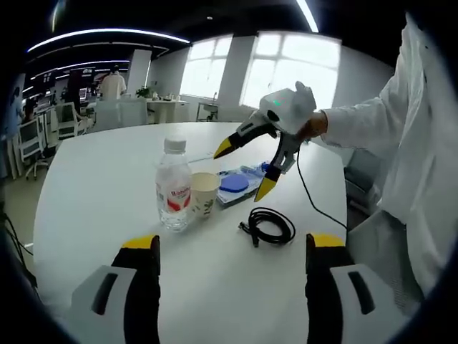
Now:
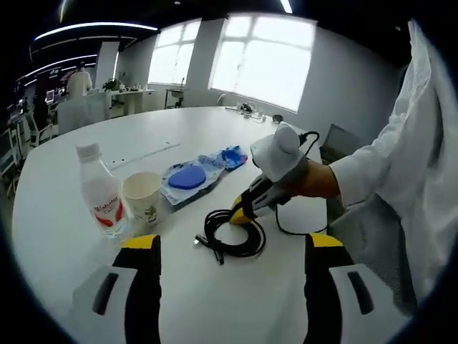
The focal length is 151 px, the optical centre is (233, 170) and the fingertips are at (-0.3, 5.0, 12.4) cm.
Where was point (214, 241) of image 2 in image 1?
[254, 229]
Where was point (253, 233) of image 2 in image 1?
[284, 227]
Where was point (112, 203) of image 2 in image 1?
[186, 191]
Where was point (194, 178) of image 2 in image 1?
[239, 184]
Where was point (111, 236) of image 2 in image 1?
[171, 220]
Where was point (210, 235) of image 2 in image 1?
[251, 224]
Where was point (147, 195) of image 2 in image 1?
[210, 189]
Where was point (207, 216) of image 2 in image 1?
[252, 211]
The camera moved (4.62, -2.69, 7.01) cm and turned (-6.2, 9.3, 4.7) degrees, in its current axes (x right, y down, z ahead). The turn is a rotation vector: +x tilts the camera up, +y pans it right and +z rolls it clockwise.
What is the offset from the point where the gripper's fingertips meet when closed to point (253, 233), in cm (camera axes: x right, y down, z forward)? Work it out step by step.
Match in image 1: (284, 227)
Lens distortion: too large to triangulate
Estimated depth ≈ 26.7 cm
Right of the camera ≈ 3.9 cm
Down from the camera ≈ 12.0 cm
From the fingertips = (right, down, depth) − fingertips = (3.9, 12.0, 26.7) − (-0.3, 5.0, 12.4) = (4.2, 7.0, 14.3) cm
Is that point where the fingertips would close? no
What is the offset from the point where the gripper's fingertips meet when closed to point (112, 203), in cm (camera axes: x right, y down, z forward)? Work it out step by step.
Match in image 1: (186, 191)
Lens distortion: too large to triangulate
Estimated depth ≈ 14.2 cm
Right of the camera ≈ -15.2 cm
Down from the camera ≈ 4.2 cm
From the fingertips = (right, down, depth) − fingertips = (-15.2, 4.2, 14.2) − (-0.3, 5.0, 12.4) = (-14.9, -0.8, 1.8) cm
Is that point where the fingertips would close? no
